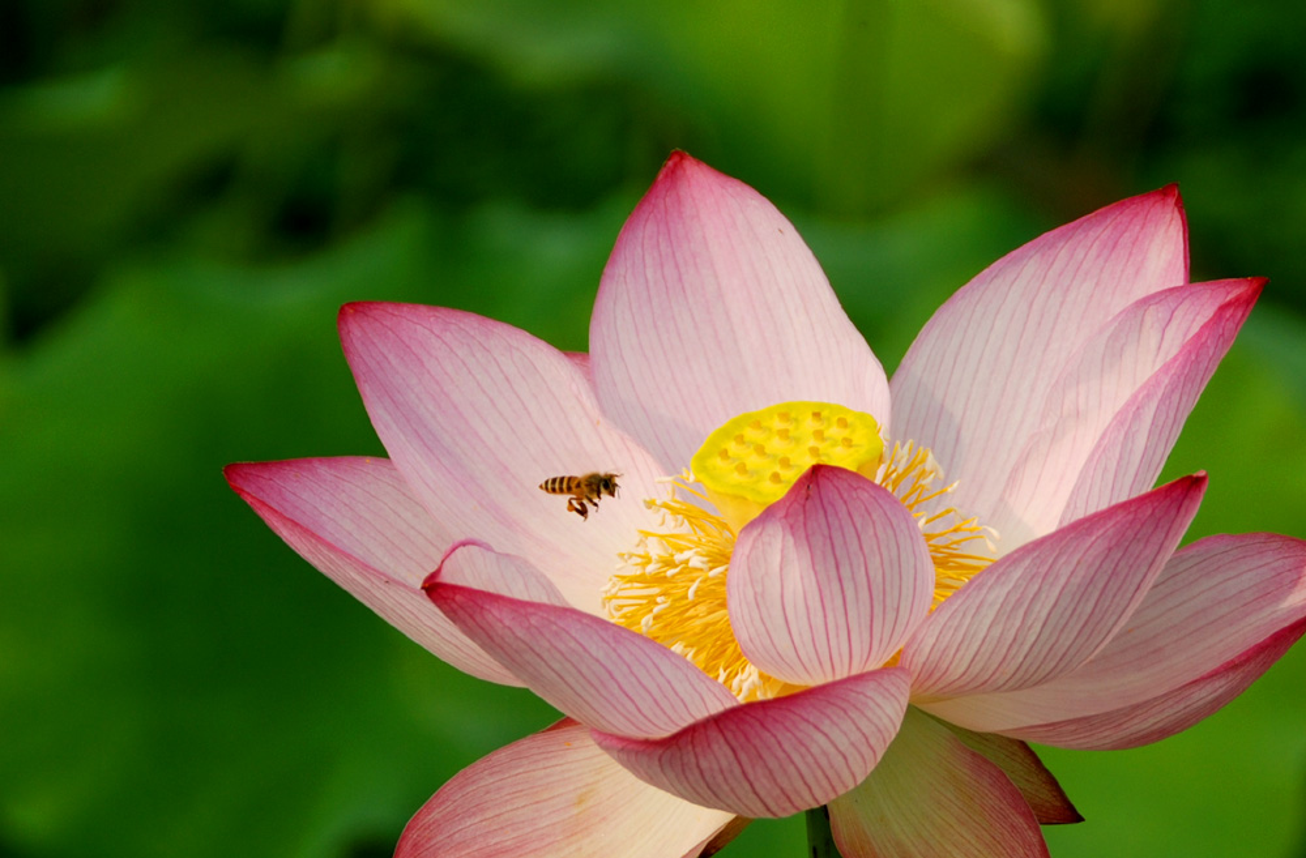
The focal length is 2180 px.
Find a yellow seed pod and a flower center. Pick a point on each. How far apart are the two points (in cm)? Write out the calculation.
Yellow seed pod: at (781, 453), depth ≈ 36.6 cm
Flower center: at (742, 491), depth ≈ 36.2 cm
Offset in the image plane ≈ 0.9 cm
Depth offset = 36.6 - 36.2 = 0.4 cm
Total distance = √(offset in the image plane² + depth offset²) = √(0.9² + 0.4²) = 1.0 cm
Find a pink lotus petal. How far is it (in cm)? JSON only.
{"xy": [1028, 338], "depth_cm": 37.4}
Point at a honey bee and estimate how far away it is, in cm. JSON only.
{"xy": [581, 490], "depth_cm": 36.6}
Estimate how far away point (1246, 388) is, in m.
0.476
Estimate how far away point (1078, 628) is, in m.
0.307
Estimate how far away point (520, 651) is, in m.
0.307
